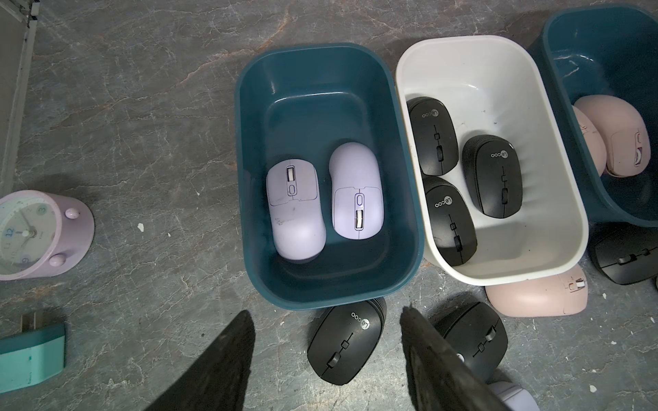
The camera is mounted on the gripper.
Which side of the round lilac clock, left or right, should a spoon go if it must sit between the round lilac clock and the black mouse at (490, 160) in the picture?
Right.
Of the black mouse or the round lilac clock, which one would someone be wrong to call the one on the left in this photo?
The black mouse.
